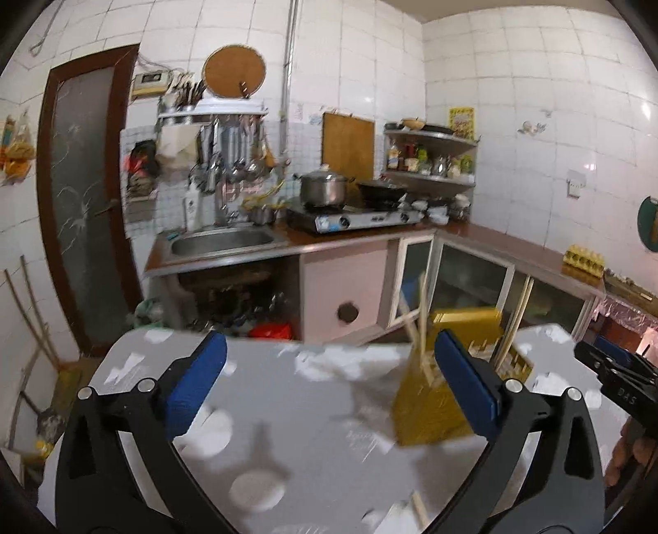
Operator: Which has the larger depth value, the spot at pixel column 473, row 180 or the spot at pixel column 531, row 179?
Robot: spot at pixel column 473, row 180
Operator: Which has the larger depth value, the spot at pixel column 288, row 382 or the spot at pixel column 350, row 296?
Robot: spot at pixel column 350, row 296
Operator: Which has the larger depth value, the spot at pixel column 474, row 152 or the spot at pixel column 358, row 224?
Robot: spot at pixel column 474, row 152
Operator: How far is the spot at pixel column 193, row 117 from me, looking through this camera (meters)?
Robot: 1.01
